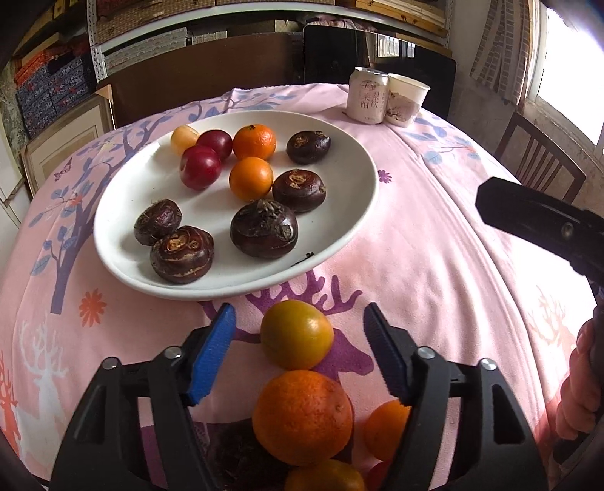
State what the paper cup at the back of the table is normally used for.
holding drinks

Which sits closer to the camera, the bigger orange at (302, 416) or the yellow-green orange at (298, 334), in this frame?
The bigger orange.

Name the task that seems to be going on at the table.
picking up and sorting fruit

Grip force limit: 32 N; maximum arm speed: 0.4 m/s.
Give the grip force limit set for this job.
32 N

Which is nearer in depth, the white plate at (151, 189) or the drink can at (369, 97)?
The white plate.

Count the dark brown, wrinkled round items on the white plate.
five

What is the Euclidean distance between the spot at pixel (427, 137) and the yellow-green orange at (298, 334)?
36.6 centimetres.

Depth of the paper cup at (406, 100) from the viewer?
28.3 centimetres.

